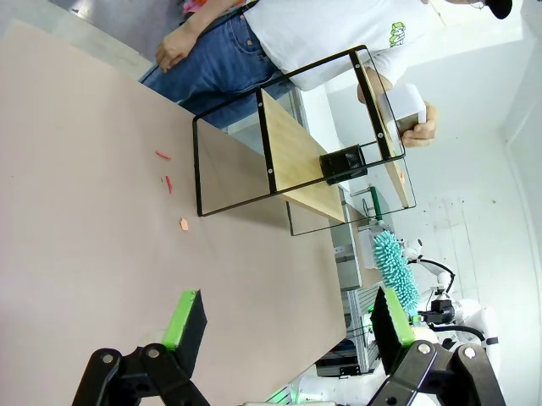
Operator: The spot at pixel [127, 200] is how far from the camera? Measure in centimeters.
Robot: 41.4cm
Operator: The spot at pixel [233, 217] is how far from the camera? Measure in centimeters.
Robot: 65.0cm
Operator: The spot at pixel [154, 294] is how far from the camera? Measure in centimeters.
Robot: 41.3cm
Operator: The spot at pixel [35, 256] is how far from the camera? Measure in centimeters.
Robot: 26.6cm
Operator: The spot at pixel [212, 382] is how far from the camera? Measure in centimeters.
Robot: 45.2cm
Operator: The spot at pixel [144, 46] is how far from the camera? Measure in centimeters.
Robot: 137.8cm
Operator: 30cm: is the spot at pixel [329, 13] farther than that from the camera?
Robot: yes
